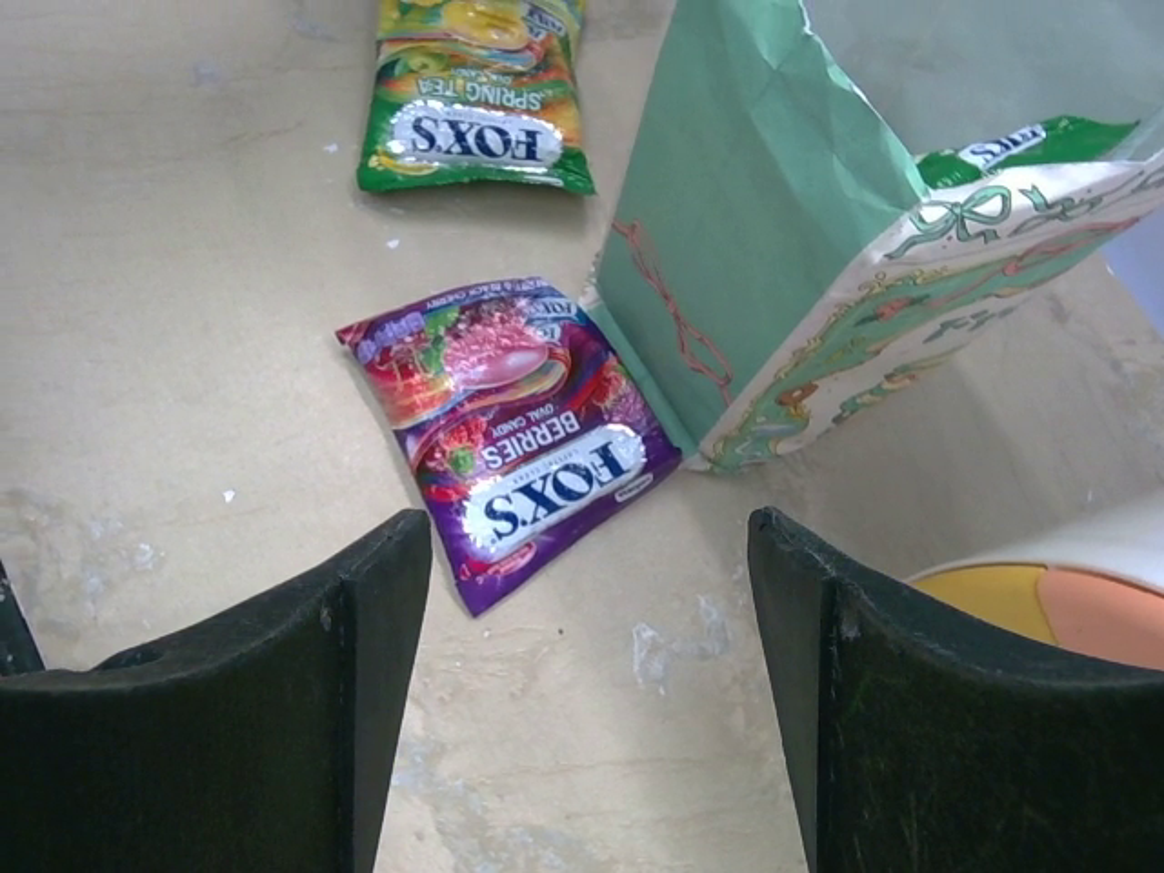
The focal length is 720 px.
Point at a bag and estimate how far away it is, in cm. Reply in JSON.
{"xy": [786, 273], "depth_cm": 22.8}
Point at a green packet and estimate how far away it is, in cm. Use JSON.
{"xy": [1061, 140], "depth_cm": 24.8}
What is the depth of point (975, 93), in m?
0.352
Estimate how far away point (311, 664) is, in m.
0.088
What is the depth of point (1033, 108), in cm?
33.1
